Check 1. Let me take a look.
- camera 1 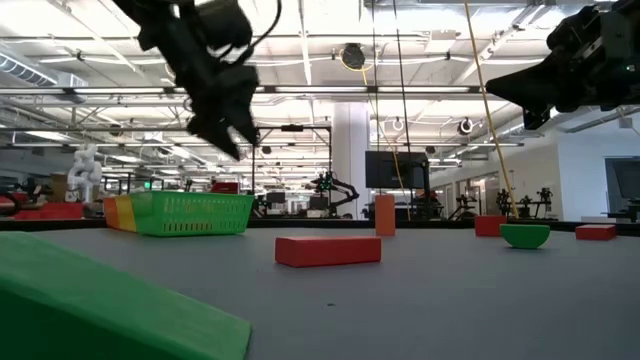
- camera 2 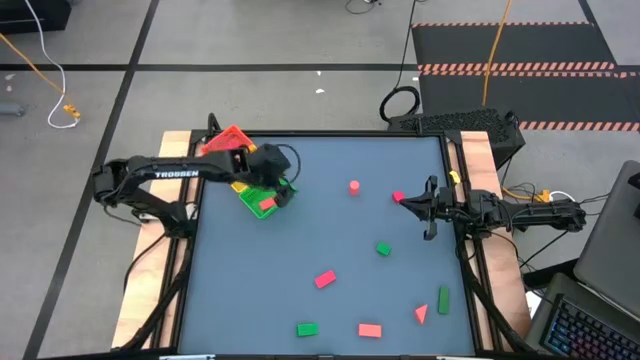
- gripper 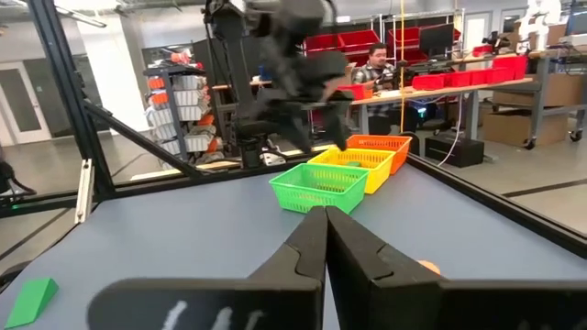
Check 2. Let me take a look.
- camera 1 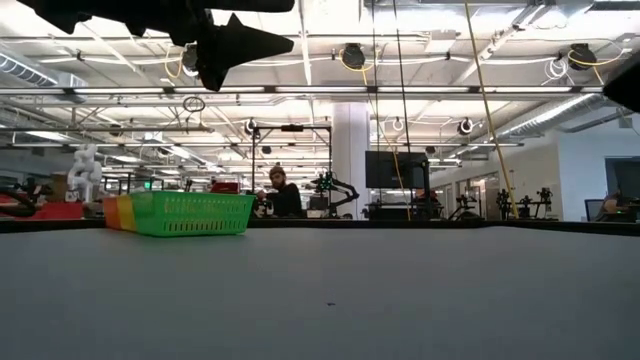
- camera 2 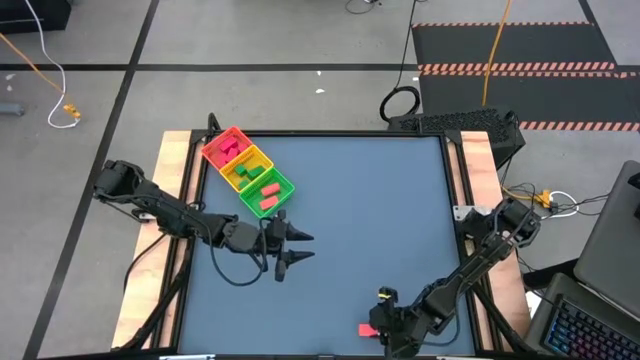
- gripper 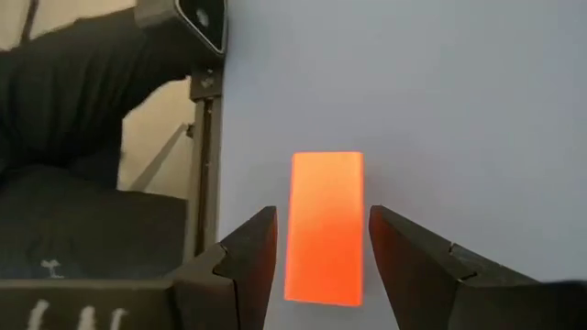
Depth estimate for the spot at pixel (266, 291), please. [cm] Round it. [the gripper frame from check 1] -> 3 cm.
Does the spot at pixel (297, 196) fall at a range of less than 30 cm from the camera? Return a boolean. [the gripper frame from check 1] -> False
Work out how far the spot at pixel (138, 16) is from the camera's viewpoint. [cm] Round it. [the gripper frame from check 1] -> 407 cm.
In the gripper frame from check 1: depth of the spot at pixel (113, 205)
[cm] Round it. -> 64 cm.
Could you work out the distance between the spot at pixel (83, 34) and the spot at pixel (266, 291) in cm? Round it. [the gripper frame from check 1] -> 519 cm.
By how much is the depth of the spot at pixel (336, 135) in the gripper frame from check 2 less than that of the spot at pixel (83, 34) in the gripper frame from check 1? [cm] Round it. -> 381 cm.
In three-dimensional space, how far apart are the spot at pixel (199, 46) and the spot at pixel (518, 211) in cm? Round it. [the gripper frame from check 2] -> 17 cm.
